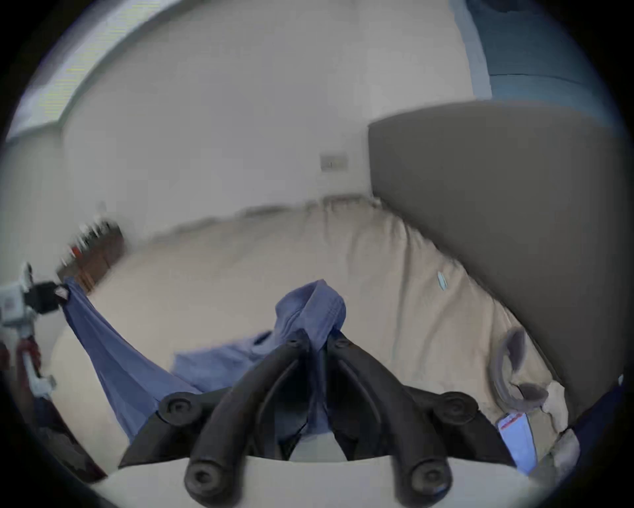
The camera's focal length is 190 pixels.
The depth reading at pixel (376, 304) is 0.450 m.
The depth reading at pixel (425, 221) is 0.670 m.
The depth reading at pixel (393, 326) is 0.382 m.
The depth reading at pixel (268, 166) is 1.110 m.
